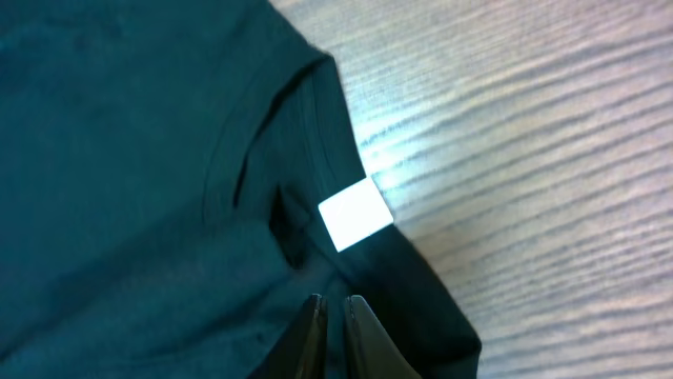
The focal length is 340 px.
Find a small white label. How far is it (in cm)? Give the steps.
Position in the image: (355, 215)
Edges: (327, 228), (382, 198)
Apparent size = √((382 - 327)² + (228 - 198)²) = 63 px
Physical size ≈ 3.4 cm
Distance from the camera = focal length · physical size / apparent size = 340 · 3.4 / 63 = 18.3 cm
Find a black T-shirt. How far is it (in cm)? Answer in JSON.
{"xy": [179, 152], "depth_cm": 21.2}
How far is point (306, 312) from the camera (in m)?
0.08
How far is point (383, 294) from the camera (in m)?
0.18
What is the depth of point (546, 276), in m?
0.17
